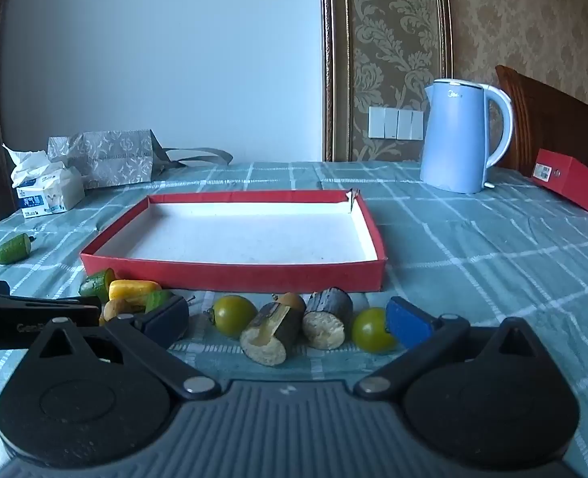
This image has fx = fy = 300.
Can you tell me whether the empty red box lid at (233,277) or the blue kettle at (465,134) is closer to the camera? Reply in plain English. The empty red box lid is nearer the lens.
Estimate how far from the lens the spot at pixel (302,125) is. Reply in plain English. Roughly 31.7 inches from the viewpoint.
which of the spot at pixel (521,149) and the spot at pixel (231,301) does the camera see from farther away
Reply in plain English. The spot at pixel (521,149) is farther.
